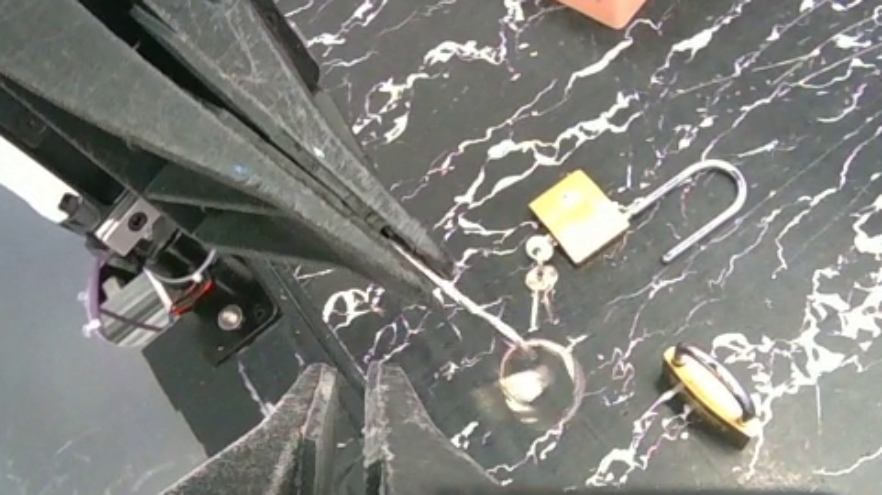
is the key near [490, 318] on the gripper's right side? Yes.
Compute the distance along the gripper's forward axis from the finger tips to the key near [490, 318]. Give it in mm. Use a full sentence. The fingertips would come level with the key near [490, 318] after a forward move of 255 millimeters.
